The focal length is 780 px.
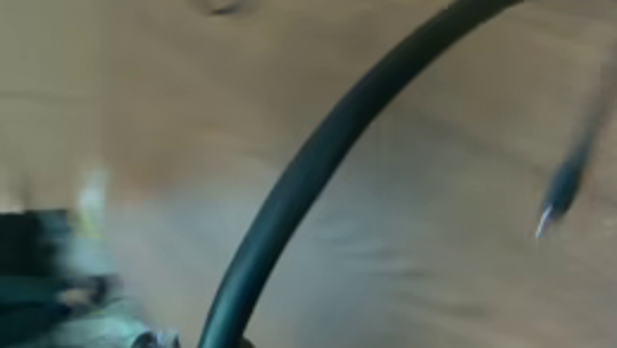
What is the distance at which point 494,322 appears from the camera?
1.428 feet

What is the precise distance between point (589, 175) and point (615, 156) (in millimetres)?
16

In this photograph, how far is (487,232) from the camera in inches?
17.16

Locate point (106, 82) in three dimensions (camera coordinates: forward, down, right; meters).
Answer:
(0.934, -0.114, -0.253)

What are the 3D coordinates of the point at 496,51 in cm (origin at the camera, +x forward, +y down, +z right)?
(42.1, -6.6, 9.8)

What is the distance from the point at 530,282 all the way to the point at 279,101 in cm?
25.5

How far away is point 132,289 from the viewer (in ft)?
2.860

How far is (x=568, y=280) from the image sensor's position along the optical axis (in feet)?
1.296

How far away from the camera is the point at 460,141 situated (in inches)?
17.65

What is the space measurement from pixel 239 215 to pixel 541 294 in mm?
309

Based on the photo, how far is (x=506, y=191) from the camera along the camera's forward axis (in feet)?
1.388

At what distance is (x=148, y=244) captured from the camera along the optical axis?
2.714ft

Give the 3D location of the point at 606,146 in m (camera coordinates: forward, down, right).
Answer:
(0.373, -0.014, 0.134)

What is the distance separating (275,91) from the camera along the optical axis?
0.607 metres

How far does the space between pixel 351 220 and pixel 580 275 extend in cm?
17.5

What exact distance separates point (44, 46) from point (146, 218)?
0.257m

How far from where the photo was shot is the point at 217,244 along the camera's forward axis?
2.277 ft

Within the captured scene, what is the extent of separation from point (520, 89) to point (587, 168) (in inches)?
2.15
